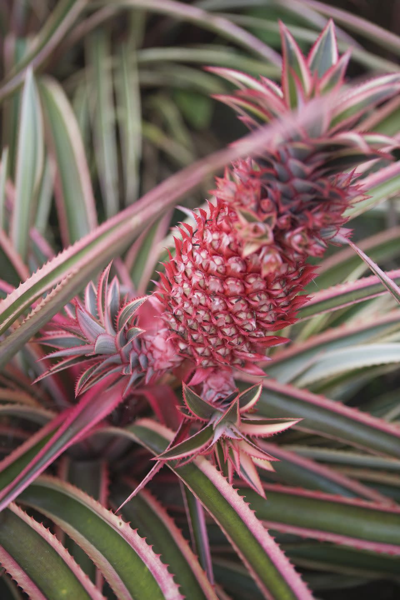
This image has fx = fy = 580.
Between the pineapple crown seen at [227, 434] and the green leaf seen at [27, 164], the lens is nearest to the pineapple crown.
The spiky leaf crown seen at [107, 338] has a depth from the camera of 367 millimetres.
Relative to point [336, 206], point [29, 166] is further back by 185 millimetres.
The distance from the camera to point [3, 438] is 455 millimetres.
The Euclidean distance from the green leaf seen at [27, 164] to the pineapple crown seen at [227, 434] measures 309 millimetres.
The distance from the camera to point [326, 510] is 419 millimetres.
